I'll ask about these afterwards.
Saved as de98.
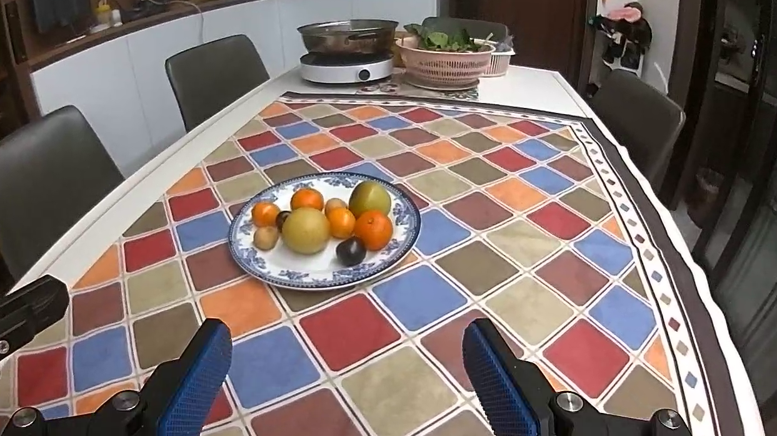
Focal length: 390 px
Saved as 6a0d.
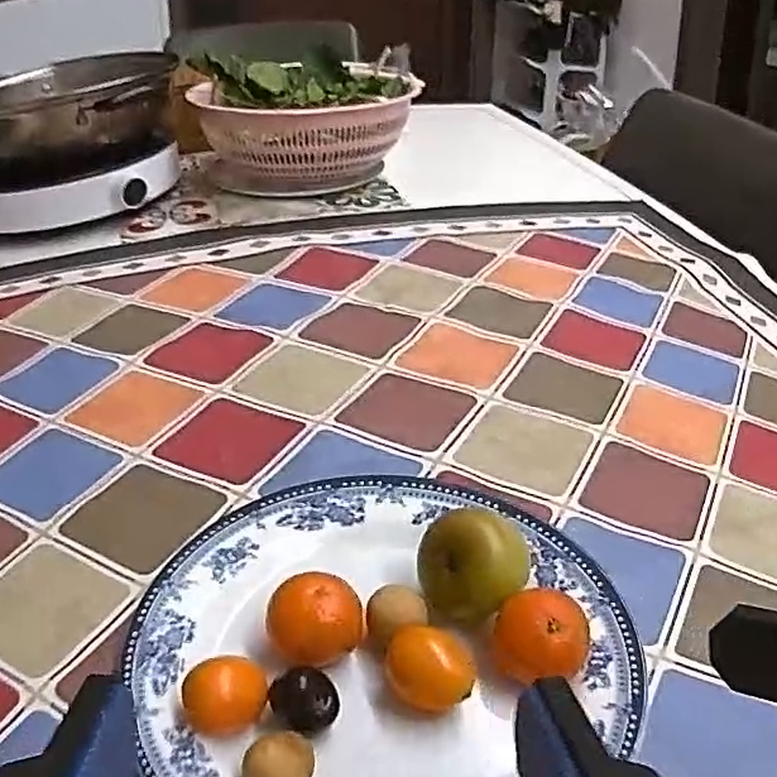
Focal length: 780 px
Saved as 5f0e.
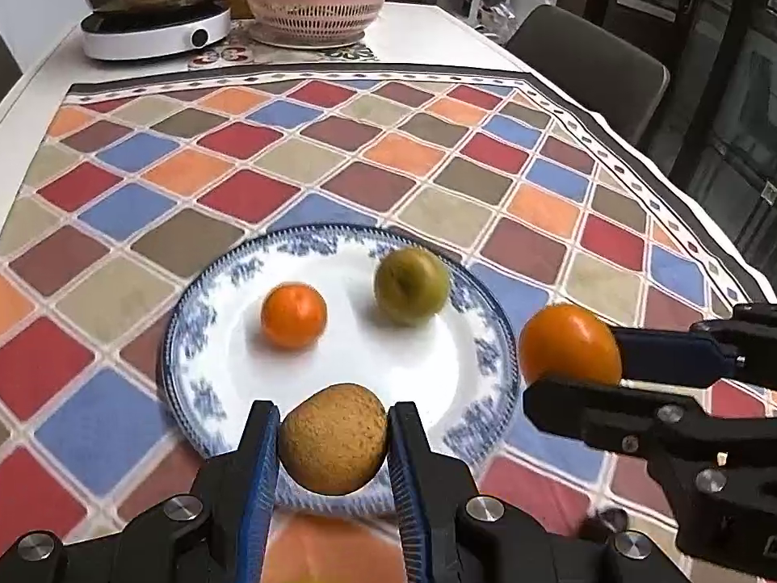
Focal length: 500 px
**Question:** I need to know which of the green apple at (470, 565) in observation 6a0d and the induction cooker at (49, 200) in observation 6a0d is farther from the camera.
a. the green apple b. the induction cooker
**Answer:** b. the induction cooker

